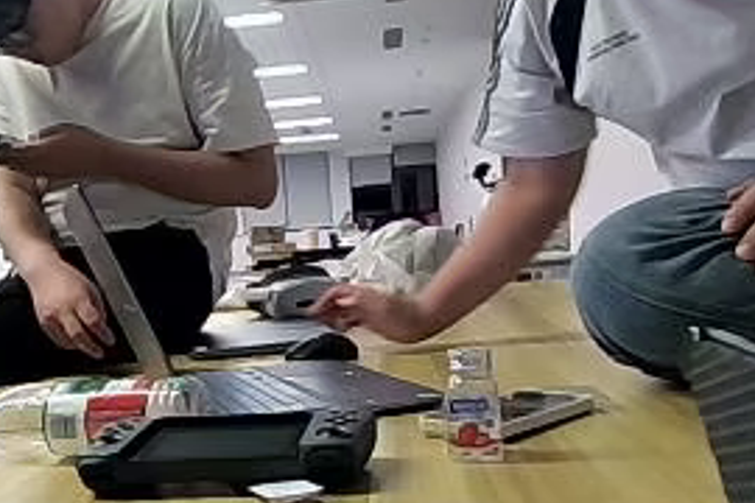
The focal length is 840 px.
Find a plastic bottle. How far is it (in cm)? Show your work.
Location: (57, 414)
Edges: (74, 378), (74, 456)
Apparent span = 456 - 378 = 78 px
Physical span ~ 6.5 cm
Depth = focal length * physical span / apparent span = 840 * 6.5 / 78 = 70.0 cm
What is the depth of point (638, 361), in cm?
80.1
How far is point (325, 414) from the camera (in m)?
0.62
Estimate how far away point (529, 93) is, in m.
0.99
